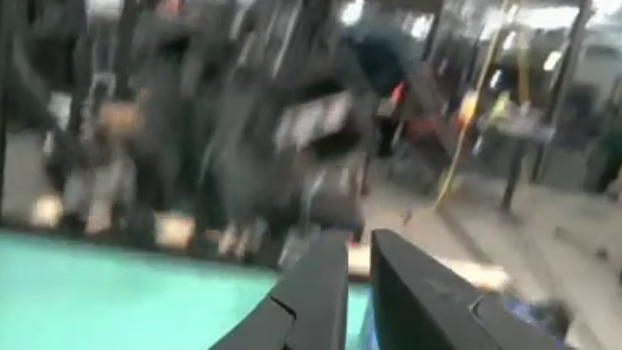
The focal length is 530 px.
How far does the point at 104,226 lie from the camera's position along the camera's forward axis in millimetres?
754

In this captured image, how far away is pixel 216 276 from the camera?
678 millimetres

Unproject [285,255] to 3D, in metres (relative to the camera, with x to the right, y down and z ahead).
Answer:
(-0.034, 0.108, 0.716)

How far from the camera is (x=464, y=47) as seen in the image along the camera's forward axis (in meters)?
4.476

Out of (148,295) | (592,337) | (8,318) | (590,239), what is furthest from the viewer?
(590,239)

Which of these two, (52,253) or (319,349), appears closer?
(319,349)

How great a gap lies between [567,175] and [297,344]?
522.5cm

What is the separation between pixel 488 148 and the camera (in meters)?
4.258

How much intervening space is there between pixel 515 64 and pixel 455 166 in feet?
3.526

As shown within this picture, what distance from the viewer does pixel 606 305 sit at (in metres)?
2.773

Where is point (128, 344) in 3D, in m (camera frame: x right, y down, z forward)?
(-0.178, 0.166, 0.519)

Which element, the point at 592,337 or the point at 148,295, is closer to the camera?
the point at 148,295

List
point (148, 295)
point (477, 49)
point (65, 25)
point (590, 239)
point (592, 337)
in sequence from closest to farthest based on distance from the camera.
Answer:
point (148, 295) < point (65, 25) < point (592, 337) < point (590, 239) < point (477, 49)

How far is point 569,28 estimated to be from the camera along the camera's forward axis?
439.6 cm

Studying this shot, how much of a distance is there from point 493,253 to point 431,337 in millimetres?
3404

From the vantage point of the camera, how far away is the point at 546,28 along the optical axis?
4.395 metres

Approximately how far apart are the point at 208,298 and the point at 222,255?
0.384ft

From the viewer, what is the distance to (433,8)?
437.3 cm

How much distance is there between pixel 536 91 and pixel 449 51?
854mm

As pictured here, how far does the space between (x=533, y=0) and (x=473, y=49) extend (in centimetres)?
62.3

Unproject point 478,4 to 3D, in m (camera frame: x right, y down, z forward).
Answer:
(1.410, -1.438, 4.360)

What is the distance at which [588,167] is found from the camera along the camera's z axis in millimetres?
4715

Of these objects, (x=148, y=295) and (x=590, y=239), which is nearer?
(x=148, y=295)
